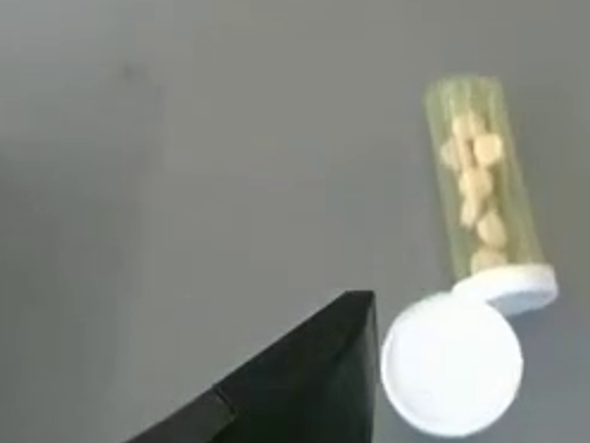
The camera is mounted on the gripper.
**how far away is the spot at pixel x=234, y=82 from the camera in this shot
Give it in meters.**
The spot at pixel x=234, y=82 sits about 0.231m away.

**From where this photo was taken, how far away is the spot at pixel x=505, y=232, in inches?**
That's 7.6in.

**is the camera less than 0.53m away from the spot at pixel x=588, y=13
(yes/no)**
yes

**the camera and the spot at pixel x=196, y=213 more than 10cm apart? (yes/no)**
yes

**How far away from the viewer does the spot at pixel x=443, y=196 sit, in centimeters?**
Estimated at 21.1cm.

